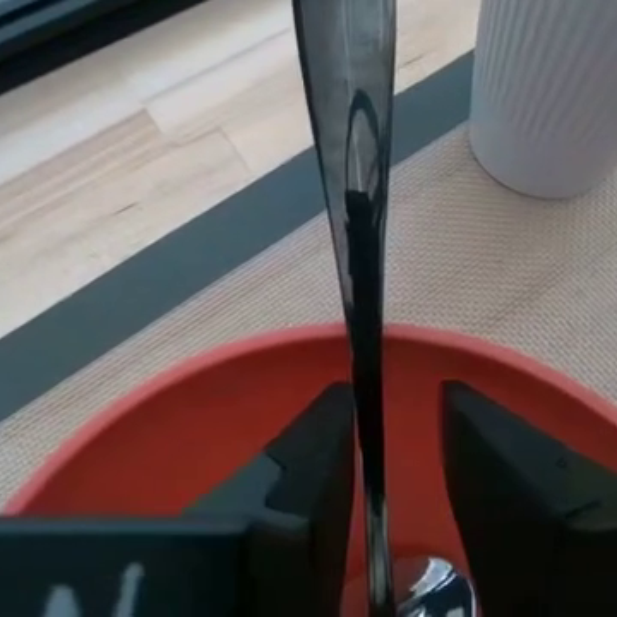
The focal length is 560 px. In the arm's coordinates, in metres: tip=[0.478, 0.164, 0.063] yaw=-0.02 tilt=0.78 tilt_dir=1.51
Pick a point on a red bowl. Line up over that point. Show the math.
Red bowl: at (184, 431)
Spot straight below the gripper: (386, 445)
Offset right in the image ≈ -0.045 m
Offset up in the image ≈ -0.002 m
Image right, in the arm's axes = (cos(yaw), sin(yaw)) = (cos(-0.02), sin(-0.02)) = (1.000, -0.020)
Image up, in the arm's axes = (-sin(yaw), cos(yaw)) = (0.020, 1.000)
Move = offset right × image right + offset up × image up = -0.045 × (1.000, -0.020) + (-0.002) × (0.020, 1.000) = (-0.045, -0.001) m
New position = tip + move = (0.478, 0.164) + (-0.045, -0.001) = (0.433, 0.163) m
Length of the move = √((-0.045)² + (-0.001)²) = 0.045 m
Lined up to begin with (within 0.02 m)? 0.045 ≥ 0.02, so no
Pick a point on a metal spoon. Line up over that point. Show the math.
Metal spoon: at (352, 79)
Spot straight below the gripper: (386, 445)
Offset right in the image ≈ -0.011 m
Offset up in the image ≈ 0.046 m
Image right, in the arm's axes = (cos(yaw), sin(yaw)) = (cos(-0.02), sin(-0.02)) = (1.000, -0.020)
Image up, in the arm's axes = (-sin(yaw), cos(yaw)) = (0.020, 1.000)
Move = offset right × image right + offset up × image up = -0.011 × (1.000, -0.020) + 0.046 × (0.020, 1.000) = (-0.010, 0.046) m
New position = tip + move = (0.478, 0.164) + (-0.010, 0.046) = (0.468, 0.210) m
Length of the move = √((-0.010)² + 0.046²) = 0.047 m
Lined up to begin with (within 0.02 m)? 0.047 ≥ 0.02, so no
